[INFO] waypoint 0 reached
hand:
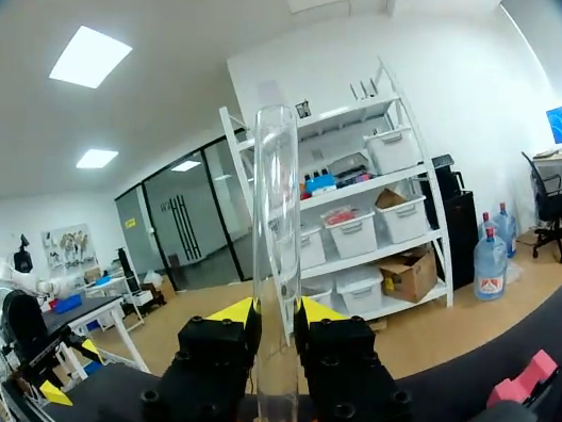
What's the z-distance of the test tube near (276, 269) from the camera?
0.3 ft
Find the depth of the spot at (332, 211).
4.2 ft
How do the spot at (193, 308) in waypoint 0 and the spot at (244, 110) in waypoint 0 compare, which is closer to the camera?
the spot at (244, 110) in waypoint 0
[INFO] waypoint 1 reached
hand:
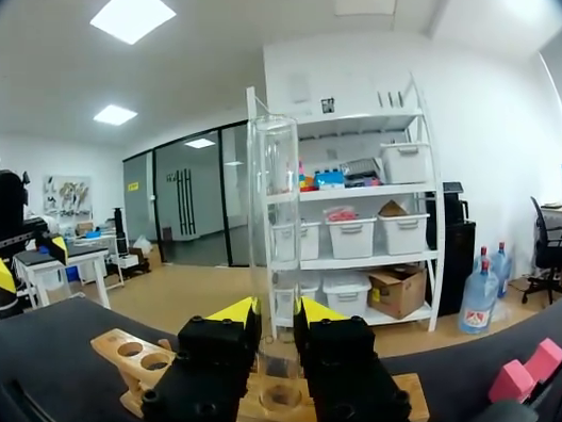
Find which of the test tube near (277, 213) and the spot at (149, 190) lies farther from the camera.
the spot at (149, 190)
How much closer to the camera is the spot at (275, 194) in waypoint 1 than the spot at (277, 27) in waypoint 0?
4.9 ft
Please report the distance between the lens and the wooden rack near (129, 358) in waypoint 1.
0.4 ft
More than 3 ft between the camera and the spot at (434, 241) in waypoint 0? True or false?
true
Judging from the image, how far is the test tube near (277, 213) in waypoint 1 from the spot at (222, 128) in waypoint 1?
12.1 ft
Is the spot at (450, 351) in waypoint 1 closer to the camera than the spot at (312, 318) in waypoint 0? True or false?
false
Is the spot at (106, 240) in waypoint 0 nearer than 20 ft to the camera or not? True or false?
true
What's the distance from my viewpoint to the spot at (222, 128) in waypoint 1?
11.1 ft
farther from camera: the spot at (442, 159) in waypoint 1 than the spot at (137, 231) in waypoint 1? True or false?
false
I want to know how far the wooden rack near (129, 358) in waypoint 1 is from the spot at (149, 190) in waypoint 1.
14.8 ft
